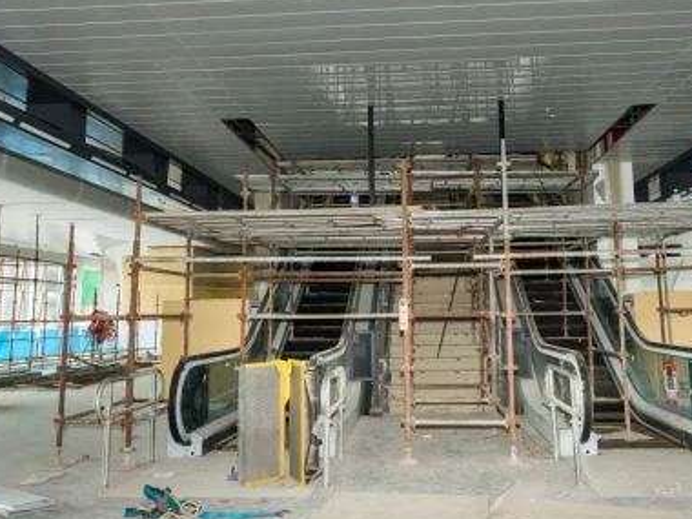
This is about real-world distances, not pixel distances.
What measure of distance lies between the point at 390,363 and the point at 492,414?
217cm

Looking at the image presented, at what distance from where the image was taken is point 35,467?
23.6 ft

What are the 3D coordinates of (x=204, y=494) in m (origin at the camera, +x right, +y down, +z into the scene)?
(-1.26, 2.13, 5.87)

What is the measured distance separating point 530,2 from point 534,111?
130 inches

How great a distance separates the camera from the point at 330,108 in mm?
8701

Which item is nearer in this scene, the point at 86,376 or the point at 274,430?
the point at 274,430

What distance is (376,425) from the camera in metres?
9.28

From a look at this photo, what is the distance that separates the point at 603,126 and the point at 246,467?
285 inches

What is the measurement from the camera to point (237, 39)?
6.51 meters

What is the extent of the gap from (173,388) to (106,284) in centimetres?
1562

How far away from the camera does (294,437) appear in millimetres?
6313

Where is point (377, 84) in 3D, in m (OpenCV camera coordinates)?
(0.43, -2.26, 7.78)

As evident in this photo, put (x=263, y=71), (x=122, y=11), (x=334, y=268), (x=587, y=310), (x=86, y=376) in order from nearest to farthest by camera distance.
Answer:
(x=122, y=11)
(x=263, y=71)
(x=587, y=310)
(x=334, y=268)
(x=86, y=376)

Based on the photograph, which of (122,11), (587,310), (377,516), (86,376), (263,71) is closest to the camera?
(377,516)

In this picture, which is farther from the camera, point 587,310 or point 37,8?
point 587,310

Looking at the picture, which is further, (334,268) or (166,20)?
(334,268)

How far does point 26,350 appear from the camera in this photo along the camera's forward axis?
2769cm

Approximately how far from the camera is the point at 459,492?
18.7ft

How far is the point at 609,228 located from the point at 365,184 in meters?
5.63

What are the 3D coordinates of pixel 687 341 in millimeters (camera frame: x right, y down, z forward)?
(6045, 1426, 10607)

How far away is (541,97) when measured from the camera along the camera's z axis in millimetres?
8140

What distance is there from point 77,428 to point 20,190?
379cm

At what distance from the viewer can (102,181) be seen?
1043 centimetres
